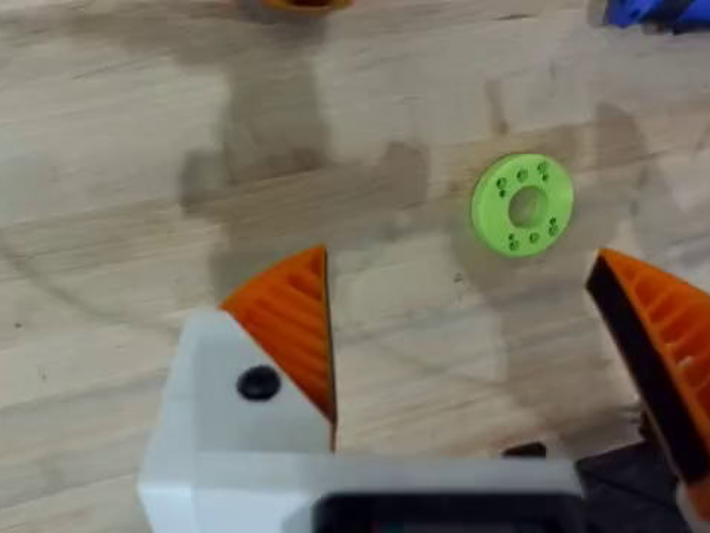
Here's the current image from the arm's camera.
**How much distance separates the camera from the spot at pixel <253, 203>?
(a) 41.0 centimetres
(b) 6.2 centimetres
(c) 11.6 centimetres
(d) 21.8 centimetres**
a

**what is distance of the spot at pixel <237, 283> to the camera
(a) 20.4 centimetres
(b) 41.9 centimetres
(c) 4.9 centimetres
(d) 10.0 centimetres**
b

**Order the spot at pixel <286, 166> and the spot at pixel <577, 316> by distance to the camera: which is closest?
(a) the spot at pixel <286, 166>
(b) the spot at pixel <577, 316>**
a

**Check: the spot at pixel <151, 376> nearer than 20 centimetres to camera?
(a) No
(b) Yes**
a

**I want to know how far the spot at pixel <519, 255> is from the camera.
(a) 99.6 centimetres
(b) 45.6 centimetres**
b

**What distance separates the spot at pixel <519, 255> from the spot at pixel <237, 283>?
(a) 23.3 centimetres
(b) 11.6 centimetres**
a

